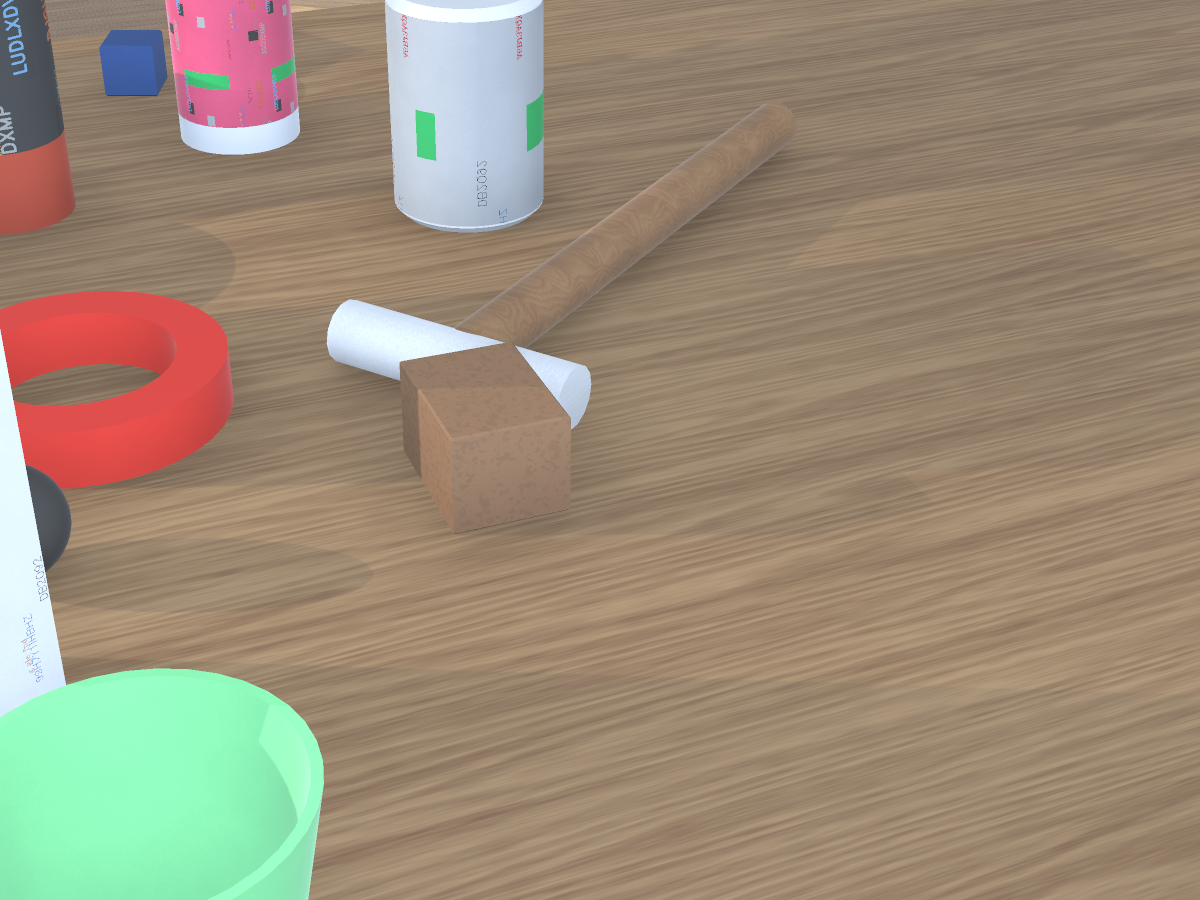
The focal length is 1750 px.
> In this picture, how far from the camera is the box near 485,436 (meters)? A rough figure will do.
0.61
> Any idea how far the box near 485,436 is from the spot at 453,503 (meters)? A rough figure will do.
0.03
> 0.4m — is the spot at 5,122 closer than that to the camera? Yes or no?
No.
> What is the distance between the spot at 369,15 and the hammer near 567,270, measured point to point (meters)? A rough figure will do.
0.44
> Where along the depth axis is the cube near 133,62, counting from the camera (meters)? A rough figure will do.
0.99
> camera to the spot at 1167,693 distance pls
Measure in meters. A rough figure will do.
0.56
